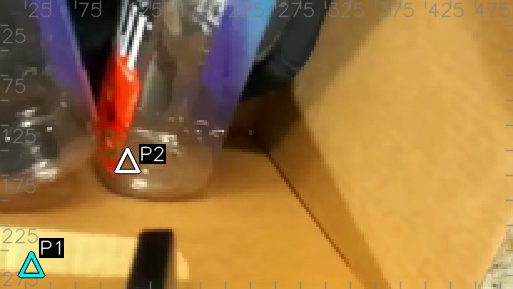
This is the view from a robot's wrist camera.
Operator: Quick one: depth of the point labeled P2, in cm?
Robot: Approximately 37.9 centimeters.
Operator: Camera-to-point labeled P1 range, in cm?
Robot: Roughly 28.3 centimeters from the viewpoint.
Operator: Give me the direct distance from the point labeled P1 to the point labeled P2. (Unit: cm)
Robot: 10.7 centimeters
